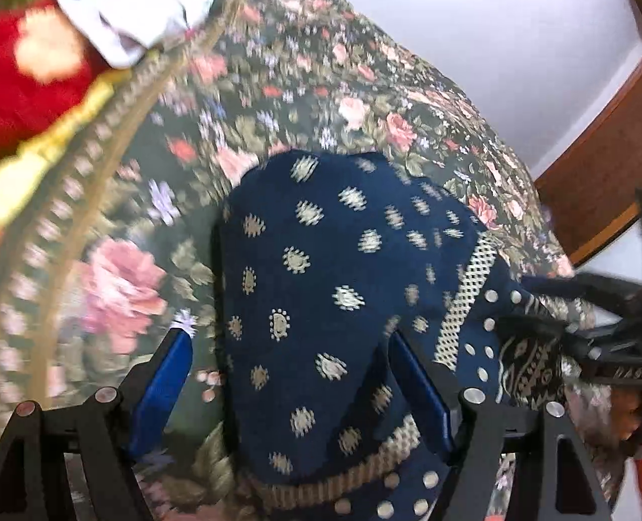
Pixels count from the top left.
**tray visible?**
no

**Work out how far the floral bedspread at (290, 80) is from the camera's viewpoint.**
The camera's distance to the floral bedspread at (290, 80) comes out to 36.0 cm.

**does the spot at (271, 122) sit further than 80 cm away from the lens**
no

